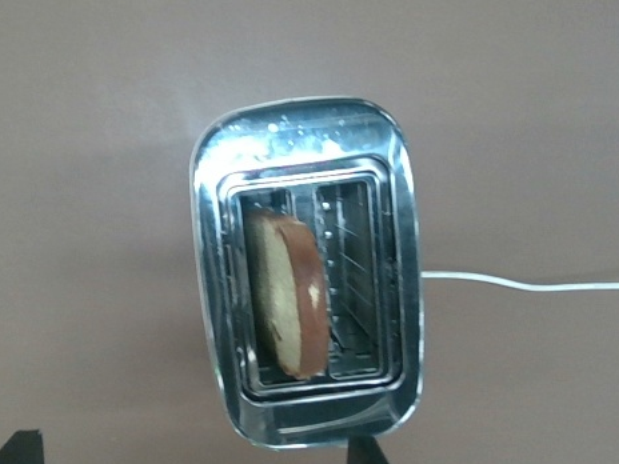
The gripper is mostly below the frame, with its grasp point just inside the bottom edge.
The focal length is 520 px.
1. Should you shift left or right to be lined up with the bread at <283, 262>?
Right.
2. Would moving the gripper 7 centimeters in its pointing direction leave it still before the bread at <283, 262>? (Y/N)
Y.
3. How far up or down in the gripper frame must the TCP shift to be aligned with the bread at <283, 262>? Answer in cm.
3.9 centimeters up.
